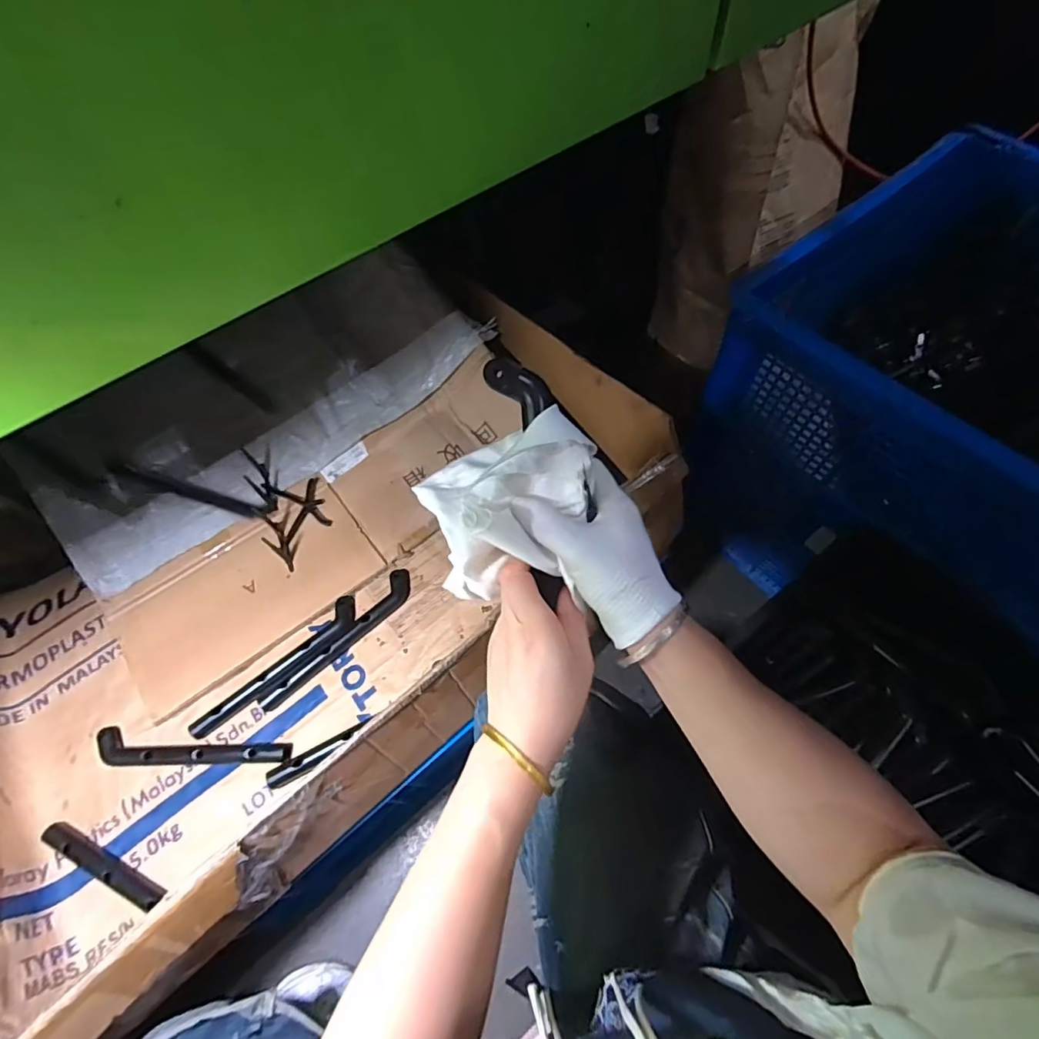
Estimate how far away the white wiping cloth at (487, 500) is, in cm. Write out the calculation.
Edge pixels: (444, 536), (596, 449)
Real size ≈ 12.6 cm
Apparent size = √((596 - 444)² + (536 - 449)²) = 175 px
Focal length ≈ 520 px
Depth = focal length × real size / apparent size = 520 × 12.6 / 175 = 37.4 cm
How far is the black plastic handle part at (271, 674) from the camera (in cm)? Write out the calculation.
Edge pixels: (197, 739), (355, 605)
Real size ≈ 28.3 cm
Apparent size = √((355 - 197)² + (739 - 605)²) = 207 px
Depth = focal length × real size / apparent size = 520 × 28.3 / 207 = 71.1 cm
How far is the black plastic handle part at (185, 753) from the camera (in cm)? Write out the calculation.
Edge pixels: (97, 747), (291, 747)
Real size ≈ 24.5 cm
Apparent size = 291 - 97 = 194 px
Depth = focal length × real size / apparent size = 520 × 24.5 / 194 = 65.7 cm
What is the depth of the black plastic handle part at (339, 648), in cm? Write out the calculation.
Edge pixels: (407, 571), (268, 712)
Real size ≈ 27.8 cm
Apparent size = √((407 - 268)² + (712 - 571)²) = 198 px
Depth = focal length × real size / apparent size = 520 × 27.8 / 198 = 73.0 cm
